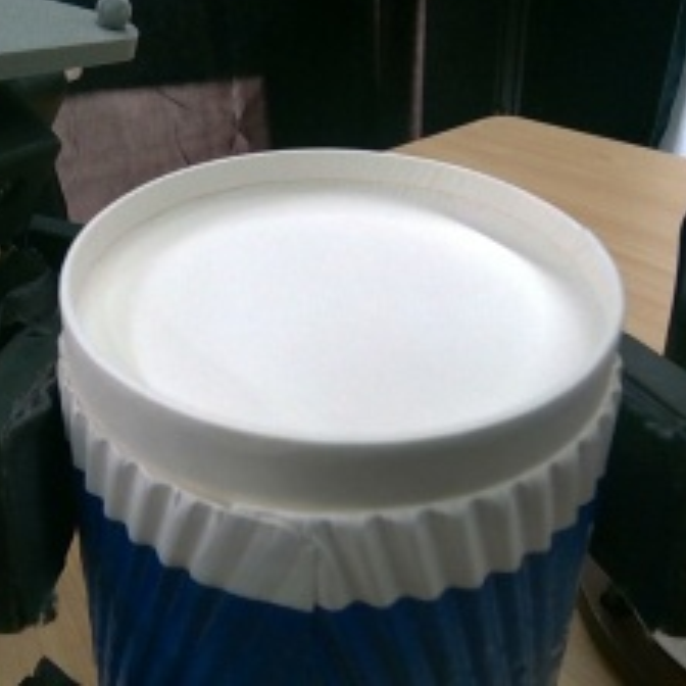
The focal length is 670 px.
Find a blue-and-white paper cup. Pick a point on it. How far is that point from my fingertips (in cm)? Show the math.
Where the fingertips would meet: pixel (311, 368), depth ≈ 11.2 cm
Blue-and-white paper cup: pixel (344, 310), depth ≈ 7.3 cm
Ahead = object depth − fingertip depth = 7.3 − 11.2 = -3.9 cm
Right of the fingertips ≈ 0.1 cm
Down from the fingertips ≈ -0.9 cm
Distance = √(ahead² + right² + down²) = √((-3.9)² + 0.1² + (-0.9)²) = 4.0 cm
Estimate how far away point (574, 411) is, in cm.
6.3
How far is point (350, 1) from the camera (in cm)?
132.9
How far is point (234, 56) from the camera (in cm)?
127.0
